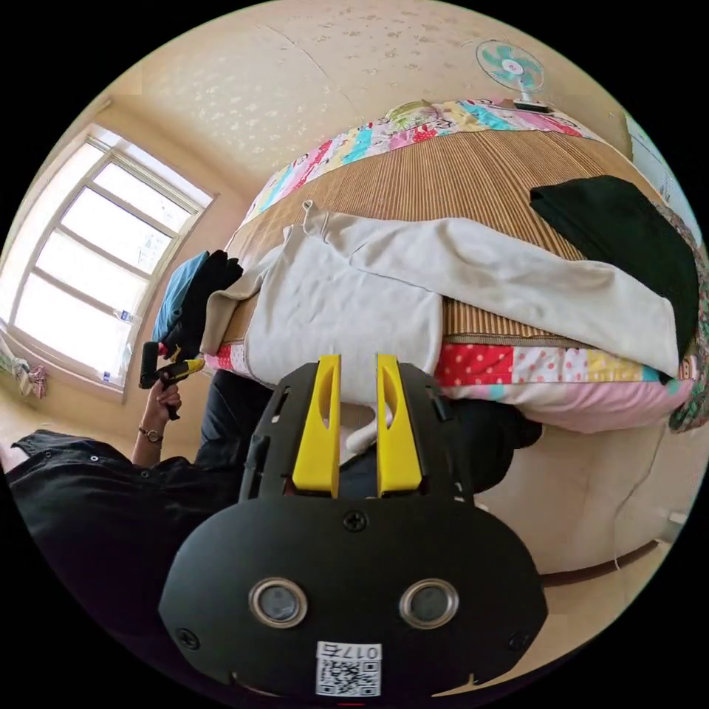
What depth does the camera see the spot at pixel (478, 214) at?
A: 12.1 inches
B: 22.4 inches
A
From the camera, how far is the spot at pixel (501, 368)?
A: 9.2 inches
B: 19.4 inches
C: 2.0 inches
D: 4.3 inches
A
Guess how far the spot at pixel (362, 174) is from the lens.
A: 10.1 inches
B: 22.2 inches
B
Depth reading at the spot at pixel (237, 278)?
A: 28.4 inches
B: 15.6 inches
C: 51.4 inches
A
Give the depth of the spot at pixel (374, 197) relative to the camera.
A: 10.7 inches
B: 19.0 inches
B
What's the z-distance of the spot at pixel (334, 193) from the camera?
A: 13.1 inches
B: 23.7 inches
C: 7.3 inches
B
